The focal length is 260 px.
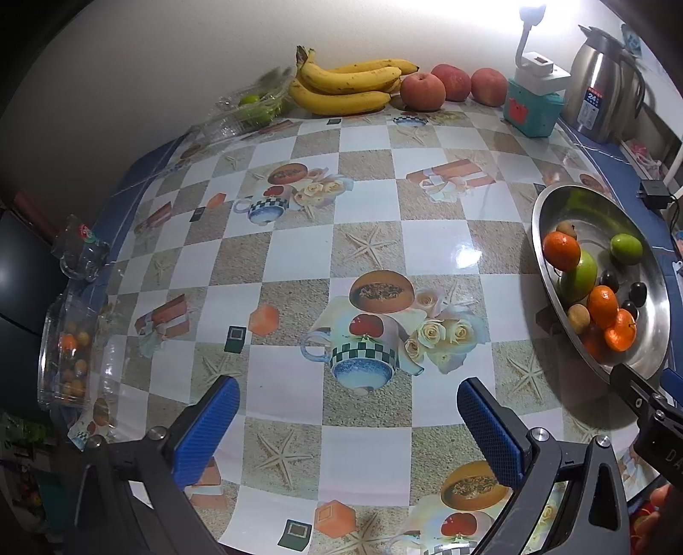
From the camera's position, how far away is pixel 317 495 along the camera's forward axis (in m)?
0.158

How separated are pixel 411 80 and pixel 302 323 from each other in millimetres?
390

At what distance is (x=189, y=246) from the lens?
0.937 ft

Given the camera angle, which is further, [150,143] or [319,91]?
[150,143]

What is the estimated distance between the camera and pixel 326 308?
0.221 metres

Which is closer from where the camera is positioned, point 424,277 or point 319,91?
point 424,277

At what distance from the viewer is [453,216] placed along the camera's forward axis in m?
0.239

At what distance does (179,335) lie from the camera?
234mm

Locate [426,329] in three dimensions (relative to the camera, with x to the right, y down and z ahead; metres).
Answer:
(0.064, 0.023, 0.201)

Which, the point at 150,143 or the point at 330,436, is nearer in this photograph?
the point at 330,436

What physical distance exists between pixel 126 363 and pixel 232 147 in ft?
1.222

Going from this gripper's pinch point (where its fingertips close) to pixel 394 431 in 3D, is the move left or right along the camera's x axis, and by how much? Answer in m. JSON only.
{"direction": "right", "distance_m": 0.036}

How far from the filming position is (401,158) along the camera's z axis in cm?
28.3

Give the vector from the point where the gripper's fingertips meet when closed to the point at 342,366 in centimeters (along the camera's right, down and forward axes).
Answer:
(-0.3, 1.6, 6.8)

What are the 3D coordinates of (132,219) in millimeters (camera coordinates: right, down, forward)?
(-398, -151, 352)

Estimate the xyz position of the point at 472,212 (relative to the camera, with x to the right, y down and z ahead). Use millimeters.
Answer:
(131, -91, 237)

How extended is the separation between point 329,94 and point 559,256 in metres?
0.398

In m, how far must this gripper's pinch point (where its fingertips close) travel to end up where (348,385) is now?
0.069

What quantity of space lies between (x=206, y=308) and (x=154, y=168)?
0.467 metres

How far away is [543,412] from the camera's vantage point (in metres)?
0.154

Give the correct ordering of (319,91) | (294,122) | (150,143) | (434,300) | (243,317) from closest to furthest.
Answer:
(434,300)
(243,317)
(319,91)
(294,122)
(150,143)

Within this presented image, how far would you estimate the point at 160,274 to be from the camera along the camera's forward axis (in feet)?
0.911

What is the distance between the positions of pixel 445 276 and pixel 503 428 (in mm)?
166

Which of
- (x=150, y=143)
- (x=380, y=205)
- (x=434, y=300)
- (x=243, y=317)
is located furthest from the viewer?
(x=150, y=143)

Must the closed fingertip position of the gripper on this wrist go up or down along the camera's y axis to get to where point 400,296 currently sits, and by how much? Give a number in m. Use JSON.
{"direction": "up", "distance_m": 0.038}

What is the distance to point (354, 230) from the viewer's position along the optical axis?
0.250m

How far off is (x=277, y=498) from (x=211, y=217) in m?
0.322
